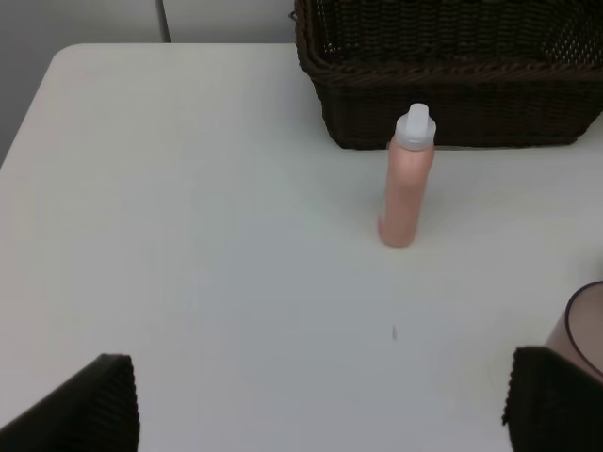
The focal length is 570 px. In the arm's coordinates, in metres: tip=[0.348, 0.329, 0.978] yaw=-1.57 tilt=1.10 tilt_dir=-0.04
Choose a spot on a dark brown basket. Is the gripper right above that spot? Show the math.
Dark brown basket: pixel (505, 71)
Where the gripper would land: below the picture
Offset right in the picture ≈ 0.169 m
Offset up in the picture ≈ 0.331 m
Picture right, in the arm's axes = (cos(yaw), sin(yaw)) = (cos(-1.57), sin(-1.57)) = (0.001, -1.000)
Picture up, in the arm's axes = (-sin(yaw), cos(yaw)) = (1.000, 0.001)
Move = offset right * picture right + offset up * picture up = 0.169 * (0.001, -1.000) + 0.331 * (1.000, 0.001) = (0.331, -0.169) m
Goal = tip + move = (0.348, 0.329) + (0.331, -0.169) = (0.679, 0.160) m
Length of the move = sqrt(0.331^2 + (-0.169)^2) = 0.372 m
Lined up (within 0.02 m)? 0.372 >= 0.02, so no
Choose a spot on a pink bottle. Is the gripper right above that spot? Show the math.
Pink bottle: pixel (411, 146)
Where the gripper would land: below the picture
Offset right in the picture ≈ 0.082 m
Offset up in the picture ≈ 0.238 m
Picture right, in the arm's axes = (cos(yaw), sin(yaw)) = (cos(-1.57), sin(-1.57)) = (0.001, -1.000)
Picture up, in the arm's axes = (-sin(yaw), cos(yaw)) = (1.000, 0.001)
Move = offset right * picture right + offset up * picture up = 0.082 * (0.001, -1.000) + 0.238 * (1.000, 0.001) = (0.238, -0.082) m
Goal = tip + move = (0.348, 0.329) + (0.238, -0.082) = (0.586, 0.247) m
Length of the move = sqrt(0.238^2 + (-0.082)^2) = 0.252 m
Lined up (within 0.02 m)? 0.252 >= 0.02, so no
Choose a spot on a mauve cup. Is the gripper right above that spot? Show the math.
Mauve cup: pixel (582, 319)
Where the gripper would land: below the picture
Offset right in the picture ≈ 0.165 m
Offset up in the picture ≈ 0.110 m
Picture right, in the arm's axes = (cos(yaw), sin(yaw)) = (cos(-1.57), sin(-1.57)) = (0.001, -1.000)
Picture up, in the arm's axes = (-sin(yaw), cos(yaw)) = (1.000, 0.001)
Move = offset right * picture right + offset up * picture up = 0.165 * (0.001, -1.000) + 0.110 * (1.000, 0.001) = (0.110, -0.165) m
Goal = tip + move = (0.348, 0.329) + (0.110, -0.165) = (0.458, 0.164) m
Length of the move = sqrt(0.110^2 + (-0.165)^2) = 0.198 m
Lined up (within 0.02 m)? 0.198 >= 0.02, so no
